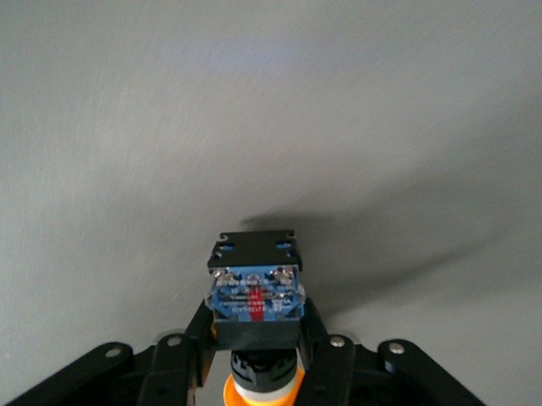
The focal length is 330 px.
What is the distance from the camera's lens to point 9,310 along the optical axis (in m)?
0.188

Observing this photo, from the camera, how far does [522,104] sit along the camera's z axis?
127mm

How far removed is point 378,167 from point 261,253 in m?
0.062

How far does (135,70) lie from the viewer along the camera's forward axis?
0.440ft

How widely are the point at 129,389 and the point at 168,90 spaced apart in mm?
112

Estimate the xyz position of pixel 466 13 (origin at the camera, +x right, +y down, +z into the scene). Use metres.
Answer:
(0.070, -0.069, 0.117)

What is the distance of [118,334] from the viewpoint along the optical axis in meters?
0.188

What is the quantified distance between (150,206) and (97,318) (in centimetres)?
8.1

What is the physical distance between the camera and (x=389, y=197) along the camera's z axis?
14.5 cm

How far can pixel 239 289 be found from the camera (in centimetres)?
13.3

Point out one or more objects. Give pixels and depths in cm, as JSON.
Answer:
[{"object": "yellow-capped black-blue button", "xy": [254, 292], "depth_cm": 13.3}]

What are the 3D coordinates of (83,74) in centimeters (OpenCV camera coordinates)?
(-8.0, -5.5, 13.6)

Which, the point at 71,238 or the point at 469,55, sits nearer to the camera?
the point at 469,55

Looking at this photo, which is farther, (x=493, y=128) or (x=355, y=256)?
(x=355, y=256)

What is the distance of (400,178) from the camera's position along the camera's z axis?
5.57 inches

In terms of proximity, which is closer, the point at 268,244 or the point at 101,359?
the point at 101,359

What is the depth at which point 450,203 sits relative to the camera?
143 millimetres

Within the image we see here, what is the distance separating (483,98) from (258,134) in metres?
0.090
